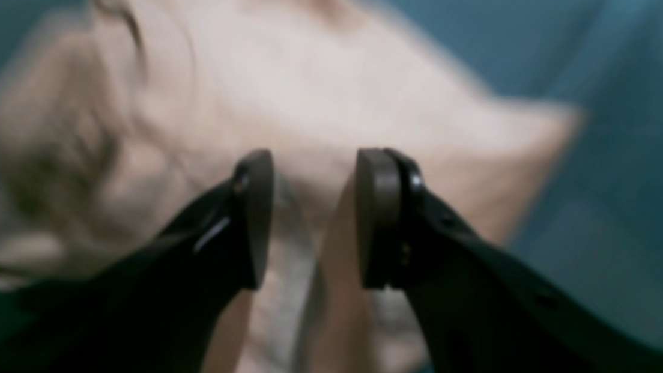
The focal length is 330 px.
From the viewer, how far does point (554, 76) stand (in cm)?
18.3

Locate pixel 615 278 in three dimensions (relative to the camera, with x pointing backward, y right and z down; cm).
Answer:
(-16.6, 14.5, 4.7)

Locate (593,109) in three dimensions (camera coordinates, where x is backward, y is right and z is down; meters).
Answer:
(-0.180, 0.142, -0.042)

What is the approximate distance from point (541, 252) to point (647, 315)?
0.062 meters

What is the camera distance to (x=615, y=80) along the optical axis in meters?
0.183

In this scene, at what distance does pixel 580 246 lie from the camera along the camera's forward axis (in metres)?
0.168

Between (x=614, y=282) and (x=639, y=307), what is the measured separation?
0.018 meters

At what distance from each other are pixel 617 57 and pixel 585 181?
0.244 ft

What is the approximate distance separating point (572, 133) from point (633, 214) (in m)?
0.052

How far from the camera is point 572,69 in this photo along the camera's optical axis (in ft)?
0.603

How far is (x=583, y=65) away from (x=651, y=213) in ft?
0.286

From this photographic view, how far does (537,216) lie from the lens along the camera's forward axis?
0.557 ft

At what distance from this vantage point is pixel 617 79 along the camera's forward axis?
18.3cm

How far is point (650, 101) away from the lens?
18.2cm

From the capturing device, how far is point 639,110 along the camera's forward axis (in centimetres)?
18.1

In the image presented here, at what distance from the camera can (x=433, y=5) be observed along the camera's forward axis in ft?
0.619

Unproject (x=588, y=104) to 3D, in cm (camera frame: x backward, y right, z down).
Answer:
(-18.0, 14.0, -4.4)

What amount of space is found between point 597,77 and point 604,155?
4.4cm
